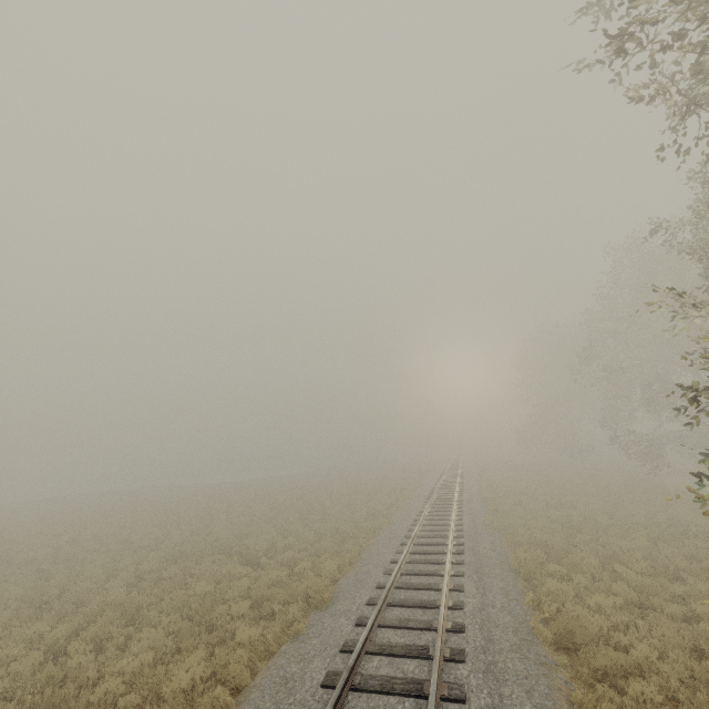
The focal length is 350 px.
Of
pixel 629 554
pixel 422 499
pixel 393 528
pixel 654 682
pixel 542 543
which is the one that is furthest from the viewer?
pixel 422 499

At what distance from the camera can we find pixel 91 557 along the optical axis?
16.9 m

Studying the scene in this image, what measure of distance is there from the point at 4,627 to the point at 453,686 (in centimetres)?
1239

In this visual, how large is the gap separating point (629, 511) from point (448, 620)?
16.5 meters

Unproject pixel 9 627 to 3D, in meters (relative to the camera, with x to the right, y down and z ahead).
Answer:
(-10.19, 8.06, 10.47)

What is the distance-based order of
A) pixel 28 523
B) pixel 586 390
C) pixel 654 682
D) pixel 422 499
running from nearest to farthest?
1. pixel 654 682
2. pixel 422 499
3. pixel 28 523
4. pixel 586 390

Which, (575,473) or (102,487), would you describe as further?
(102,487)

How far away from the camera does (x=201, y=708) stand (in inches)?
243

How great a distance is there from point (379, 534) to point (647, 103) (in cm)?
1778

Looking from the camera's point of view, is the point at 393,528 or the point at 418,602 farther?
the point at 393,528

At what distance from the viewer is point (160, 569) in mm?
14688

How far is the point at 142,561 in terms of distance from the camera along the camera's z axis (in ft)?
52.4

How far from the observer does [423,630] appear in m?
7.91

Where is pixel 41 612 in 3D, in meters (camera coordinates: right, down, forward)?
(-10.64, 8.75, 12.05)

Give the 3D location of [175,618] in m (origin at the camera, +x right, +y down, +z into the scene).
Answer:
(-5.35, 7.91, 10.61)

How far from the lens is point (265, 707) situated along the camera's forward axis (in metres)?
6.14

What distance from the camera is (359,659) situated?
690 centimetres

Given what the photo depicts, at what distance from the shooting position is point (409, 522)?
18.3 meters

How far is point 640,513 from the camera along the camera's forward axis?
1739 cm

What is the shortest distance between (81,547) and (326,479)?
30876 millimetres

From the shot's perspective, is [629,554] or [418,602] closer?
[418,602]
